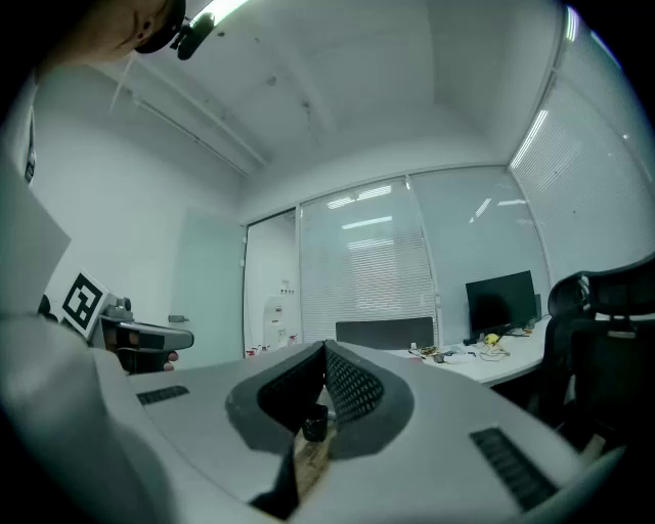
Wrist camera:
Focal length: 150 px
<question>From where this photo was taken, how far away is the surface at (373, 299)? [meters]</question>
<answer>1.256 meters</answer>
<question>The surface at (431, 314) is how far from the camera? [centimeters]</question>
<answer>105.3 centimeters</answer>
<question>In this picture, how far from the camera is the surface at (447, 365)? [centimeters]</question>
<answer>63.7 centimeters</answer>
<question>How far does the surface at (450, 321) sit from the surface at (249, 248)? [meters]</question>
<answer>2.402 meters</answer>
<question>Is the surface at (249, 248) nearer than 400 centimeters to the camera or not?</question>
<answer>yes</answer>
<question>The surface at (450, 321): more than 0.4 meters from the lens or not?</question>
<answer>yes</answer>
